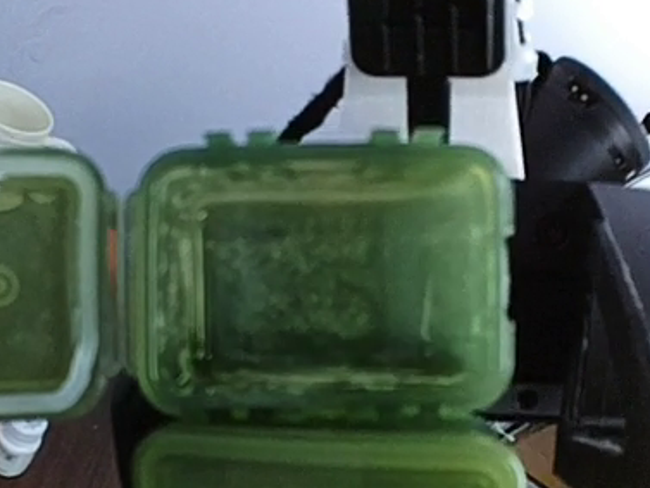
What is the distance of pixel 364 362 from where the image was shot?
57 mm

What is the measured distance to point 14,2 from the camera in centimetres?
56.4

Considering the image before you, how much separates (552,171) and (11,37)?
62.3 cm

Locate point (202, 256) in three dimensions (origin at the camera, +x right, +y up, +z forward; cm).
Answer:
(-1.2, -0.1, 5.8)

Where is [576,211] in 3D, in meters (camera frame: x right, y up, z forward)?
(0.055, 0.008, 0.119)

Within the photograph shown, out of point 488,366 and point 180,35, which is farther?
point 180,35

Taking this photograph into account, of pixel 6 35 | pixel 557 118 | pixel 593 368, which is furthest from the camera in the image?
pixel 6 35

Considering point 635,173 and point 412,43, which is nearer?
point 412,43

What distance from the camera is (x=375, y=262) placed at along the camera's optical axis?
58 mm

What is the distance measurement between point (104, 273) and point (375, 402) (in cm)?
3.1

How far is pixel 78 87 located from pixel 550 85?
1.819 ft

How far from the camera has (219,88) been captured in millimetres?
607

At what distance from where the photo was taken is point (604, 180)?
0.20m

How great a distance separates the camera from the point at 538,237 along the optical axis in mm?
125

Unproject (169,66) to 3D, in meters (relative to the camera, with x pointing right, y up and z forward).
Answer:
(-0.166, 0.195, 0.598)

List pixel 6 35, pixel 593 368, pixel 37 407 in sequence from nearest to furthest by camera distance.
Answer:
pixel 37 407 → pixel 593 368 → pixel 6 35

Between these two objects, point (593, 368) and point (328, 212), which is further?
point (593, 368)

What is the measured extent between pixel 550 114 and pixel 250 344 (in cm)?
17.8

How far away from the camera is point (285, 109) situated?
0.61 m

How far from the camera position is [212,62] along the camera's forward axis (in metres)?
0.59

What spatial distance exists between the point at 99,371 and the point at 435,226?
0.04 metres

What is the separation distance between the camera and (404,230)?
0.06 m

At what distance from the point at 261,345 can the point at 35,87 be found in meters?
0.67
